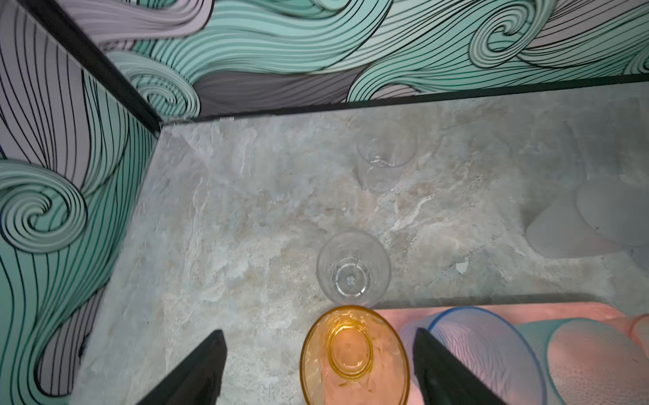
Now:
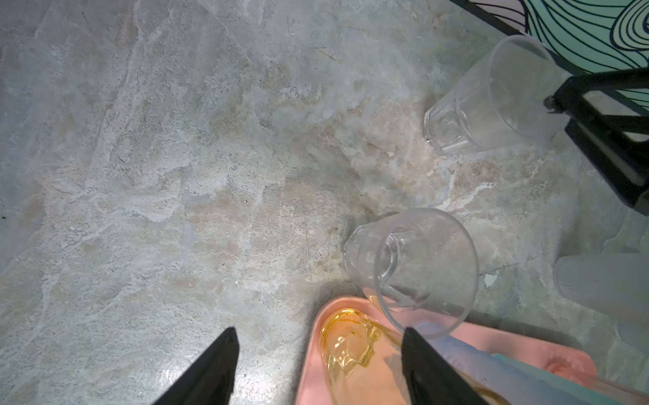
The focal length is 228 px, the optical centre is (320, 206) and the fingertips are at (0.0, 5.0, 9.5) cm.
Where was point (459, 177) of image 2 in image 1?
[400, 202]
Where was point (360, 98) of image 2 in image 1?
[314, 186]
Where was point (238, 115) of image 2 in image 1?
[247, 226]
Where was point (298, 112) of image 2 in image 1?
[279, 210]
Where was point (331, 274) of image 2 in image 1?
[325, 302]
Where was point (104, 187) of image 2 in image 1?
[188, 291]
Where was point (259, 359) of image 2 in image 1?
[290, 378]
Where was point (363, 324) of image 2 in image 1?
[358, 333]
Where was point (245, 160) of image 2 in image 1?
[256, 249]
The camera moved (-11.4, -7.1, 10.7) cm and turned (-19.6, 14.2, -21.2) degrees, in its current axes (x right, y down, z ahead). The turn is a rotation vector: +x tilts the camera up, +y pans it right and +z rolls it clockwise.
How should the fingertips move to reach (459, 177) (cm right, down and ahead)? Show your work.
Match in image 1: (400, 202)
Lens distortion: small
With the camera's turn undone = (400, 202) rotated by (19.6, -14.2, 21.2) degrees = (354, 144)
Shift in x = 354 - 459 = -105 px
Pixels from centre = 354 - 320 = 34 px
Depth = (focal length * move right - pixels from centre * move ahead) / shift = (228 * (-11.4) - 34 * 10.7) / (-105) = (-2599.2 - 363.8) / (-105) = -2963 / (-105) = 28.2 cm
Right of the camera ≈ 17.3 cm
Down from the camera ≈ -3.4 cm
Offset = (right, down, depth) - fingertips = (17.3, -3.4, 28.2) - (0.0, 5.0, 9.5) = (17.3, -8.4, 18.7) cm
Between the fingers? no
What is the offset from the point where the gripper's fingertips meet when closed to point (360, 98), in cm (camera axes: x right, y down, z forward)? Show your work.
Match in image 1: (314, 186)
Lens distortion: small
With the camera's turn undone = (314, 186) rotated by (19.6, -14.2, 21.2) degrees = (278, 88)
Shift in x = 278 - 360 = -82 px
Pixels from centre = 278 - 320 = -42 px
Depth = (focal length * move right - pixels from centre * move ahead) / shift = (228 * (-11.4) - (-42) * 10.7) / (-82) = (-2599.2 - (-449.4)) / (-82) = -2149.8 / (-82) = 26.2 cm
Right of the camera ≈ 4.6 cm
Down from the camera ≈ -11.6 cm
Offset = (right, down, depth) - fingertips = (4.6, -11.6, 26.2) - (0.0, 5.0, 9.5) = (4.6, -16.6, 16.7) cm
Between the fingers? no
